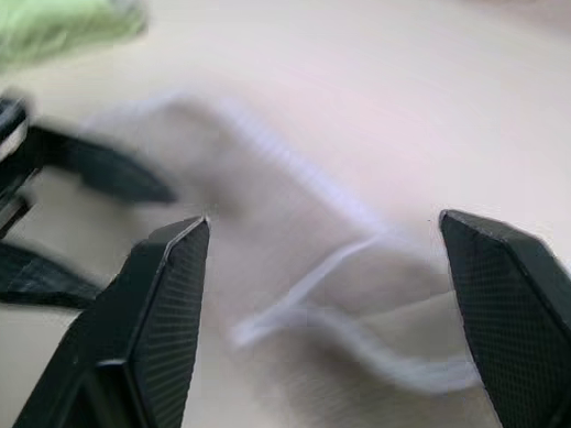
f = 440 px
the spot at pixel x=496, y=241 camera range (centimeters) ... 8
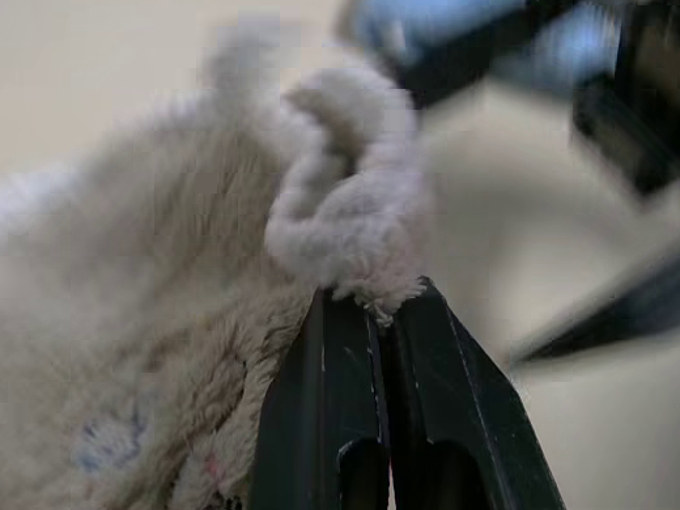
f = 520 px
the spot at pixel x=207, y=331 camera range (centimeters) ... 10
